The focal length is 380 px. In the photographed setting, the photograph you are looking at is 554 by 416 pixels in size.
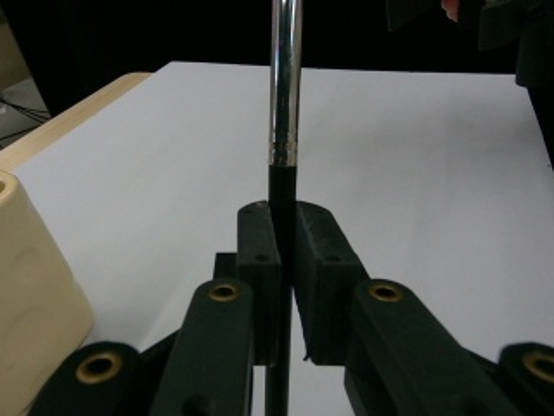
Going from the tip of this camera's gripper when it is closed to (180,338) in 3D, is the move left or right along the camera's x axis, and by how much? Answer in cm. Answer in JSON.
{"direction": "left", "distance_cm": 1.7}

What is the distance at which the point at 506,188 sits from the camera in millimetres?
326

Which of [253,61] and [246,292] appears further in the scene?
[253,61]

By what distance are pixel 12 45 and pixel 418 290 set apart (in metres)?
1.818

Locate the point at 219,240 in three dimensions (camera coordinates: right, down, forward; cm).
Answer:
(-4.5, 2.5, 28.6)

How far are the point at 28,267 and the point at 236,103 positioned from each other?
14.43 inches

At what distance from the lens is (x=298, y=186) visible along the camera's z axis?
337 millimetres

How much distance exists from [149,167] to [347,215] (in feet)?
0.658

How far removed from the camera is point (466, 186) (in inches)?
12.96

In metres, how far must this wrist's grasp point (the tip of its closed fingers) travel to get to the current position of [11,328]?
0.139

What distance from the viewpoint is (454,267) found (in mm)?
259

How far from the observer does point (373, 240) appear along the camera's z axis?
0.281 meters

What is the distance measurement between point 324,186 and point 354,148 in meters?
0.074

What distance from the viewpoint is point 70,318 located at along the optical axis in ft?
0.641

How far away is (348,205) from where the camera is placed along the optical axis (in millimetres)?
314

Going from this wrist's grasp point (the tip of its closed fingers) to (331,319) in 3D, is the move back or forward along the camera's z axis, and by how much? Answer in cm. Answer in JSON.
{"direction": "back", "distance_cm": 3.5}

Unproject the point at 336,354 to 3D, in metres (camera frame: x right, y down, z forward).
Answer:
(0.012, 0.031, 0.080)

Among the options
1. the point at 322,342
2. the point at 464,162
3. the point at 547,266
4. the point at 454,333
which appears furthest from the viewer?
the point at 464,162

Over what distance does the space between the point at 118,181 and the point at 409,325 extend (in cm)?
34.2

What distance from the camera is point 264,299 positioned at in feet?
0.256

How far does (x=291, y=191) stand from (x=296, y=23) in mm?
44

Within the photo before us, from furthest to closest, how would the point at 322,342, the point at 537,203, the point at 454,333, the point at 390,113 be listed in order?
the point at 390,113, the point at 537,203, the point at 454,333, the point at 322,342

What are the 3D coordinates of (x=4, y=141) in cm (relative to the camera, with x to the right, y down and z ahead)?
(-132.3, -32.4, 171.3)

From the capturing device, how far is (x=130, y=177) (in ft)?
1.172

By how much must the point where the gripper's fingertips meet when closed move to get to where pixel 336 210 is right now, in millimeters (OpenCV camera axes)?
(45, -4, 197)

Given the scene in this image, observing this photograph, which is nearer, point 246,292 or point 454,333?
point 246,292
